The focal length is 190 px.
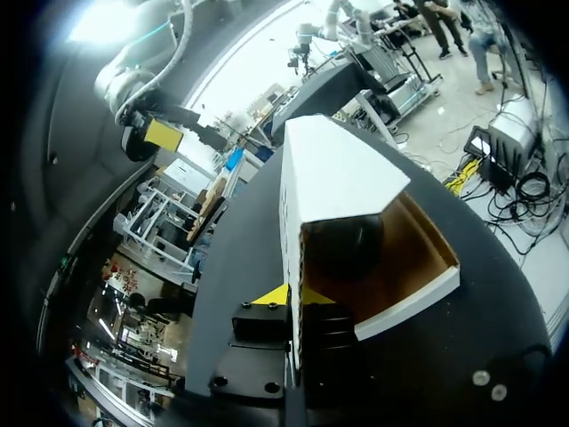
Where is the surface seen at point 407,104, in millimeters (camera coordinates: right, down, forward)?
(978, -984, 1146)

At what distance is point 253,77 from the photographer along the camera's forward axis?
3.41 metres

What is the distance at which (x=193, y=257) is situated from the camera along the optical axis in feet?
9.17

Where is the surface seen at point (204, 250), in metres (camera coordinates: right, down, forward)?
(-0.919, 0.318, 1.802)

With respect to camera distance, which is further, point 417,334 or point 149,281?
point 149,281

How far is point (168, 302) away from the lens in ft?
4.23

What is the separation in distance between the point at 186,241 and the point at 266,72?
4.03 meters

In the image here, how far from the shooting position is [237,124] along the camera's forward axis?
413.1 cm

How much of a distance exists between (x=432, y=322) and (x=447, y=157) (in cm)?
122.2

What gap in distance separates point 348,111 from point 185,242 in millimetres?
3241

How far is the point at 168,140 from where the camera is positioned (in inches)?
5.44

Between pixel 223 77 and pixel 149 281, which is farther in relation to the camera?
pixel 223 77

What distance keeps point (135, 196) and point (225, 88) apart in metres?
3.23

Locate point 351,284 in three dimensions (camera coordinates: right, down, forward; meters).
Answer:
(0.060, 0.065, 0.177)

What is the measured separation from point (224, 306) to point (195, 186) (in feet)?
12.86

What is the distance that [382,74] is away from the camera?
1.23m

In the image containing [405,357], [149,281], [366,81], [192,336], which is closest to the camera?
[405,357]

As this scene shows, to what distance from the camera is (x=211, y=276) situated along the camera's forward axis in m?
0.55

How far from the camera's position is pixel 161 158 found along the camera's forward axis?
144.33 inches

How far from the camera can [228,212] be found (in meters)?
0.79

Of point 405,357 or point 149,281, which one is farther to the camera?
point 149,281

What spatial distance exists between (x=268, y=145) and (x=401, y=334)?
14.417 ft

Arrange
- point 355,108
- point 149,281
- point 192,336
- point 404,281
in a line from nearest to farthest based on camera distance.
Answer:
point 404,281 < point 192,336 < point 355,108 < point 149,281
